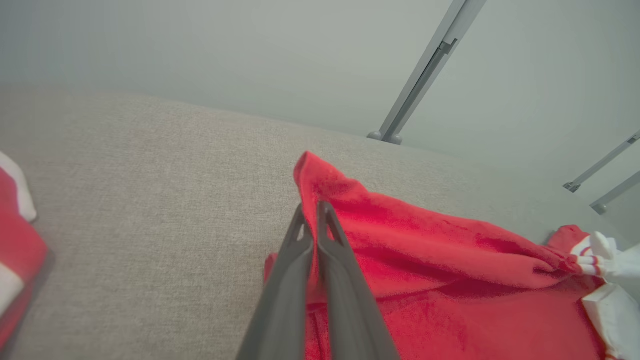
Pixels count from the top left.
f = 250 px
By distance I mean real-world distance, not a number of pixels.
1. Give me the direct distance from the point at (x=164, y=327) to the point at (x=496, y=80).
82.9 centimeters
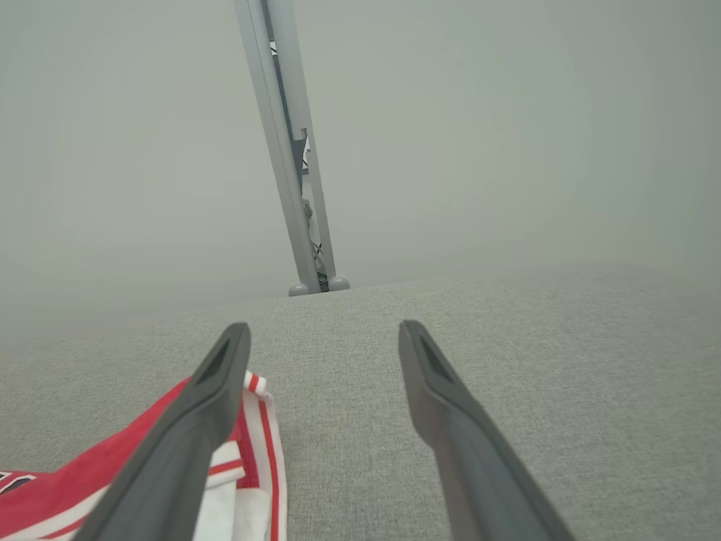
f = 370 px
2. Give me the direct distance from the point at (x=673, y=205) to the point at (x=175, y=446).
82.9 centimeters
